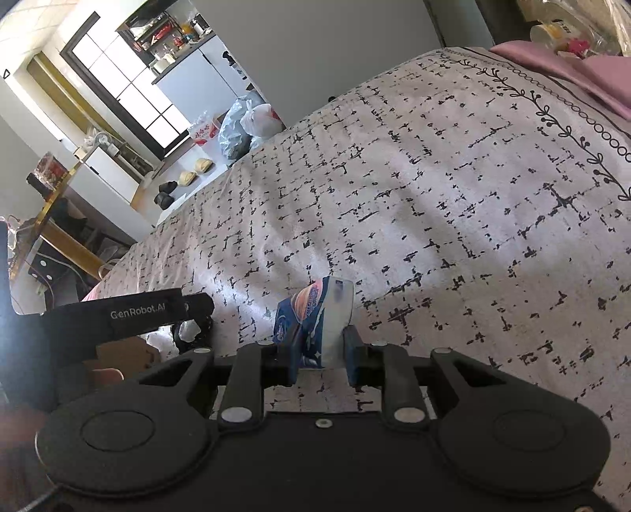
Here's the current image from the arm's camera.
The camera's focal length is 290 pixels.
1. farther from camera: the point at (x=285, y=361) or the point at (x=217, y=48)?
The point at (x=217, y=48) sits farther back.
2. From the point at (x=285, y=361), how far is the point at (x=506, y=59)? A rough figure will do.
About 19 inches.
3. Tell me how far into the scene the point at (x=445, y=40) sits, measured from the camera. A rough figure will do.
Close to 42 inches.
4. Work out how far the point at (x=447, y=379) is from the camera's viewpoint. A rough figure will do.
The point at (x=447, y=379) sits about 3 inches away.
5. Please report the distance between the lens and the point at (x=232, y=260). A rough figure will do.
13 inches from the camera.
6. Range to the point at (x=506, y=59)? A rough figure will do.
12 inches.
